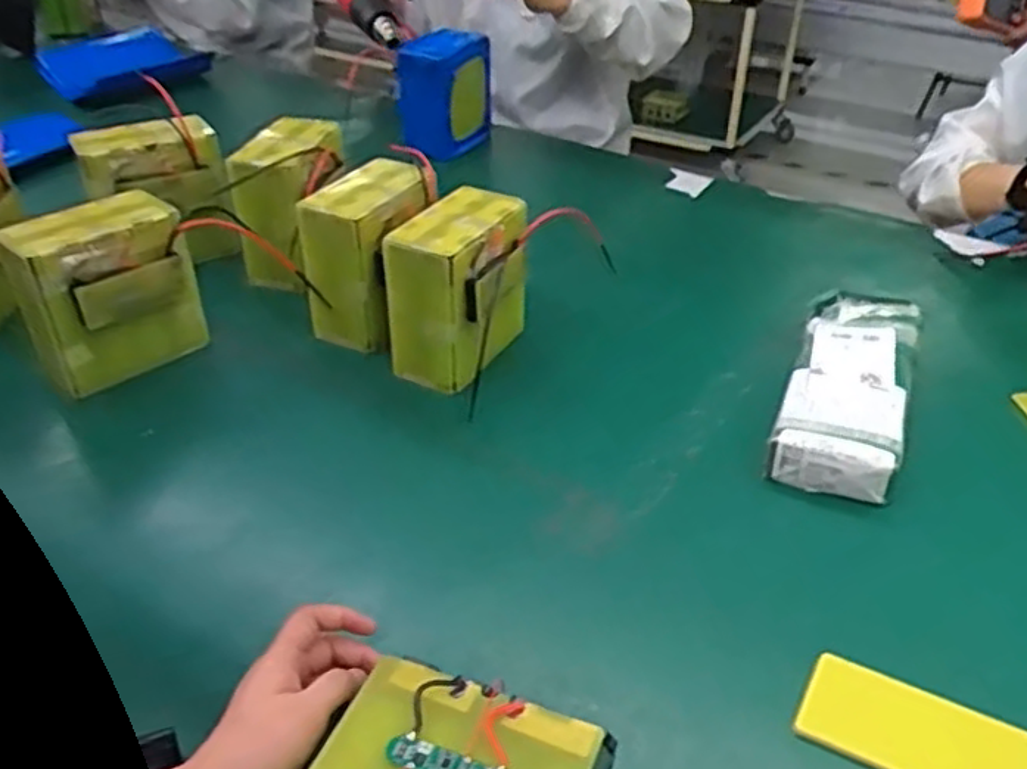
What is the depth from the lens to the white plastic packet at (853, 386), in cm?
82.8
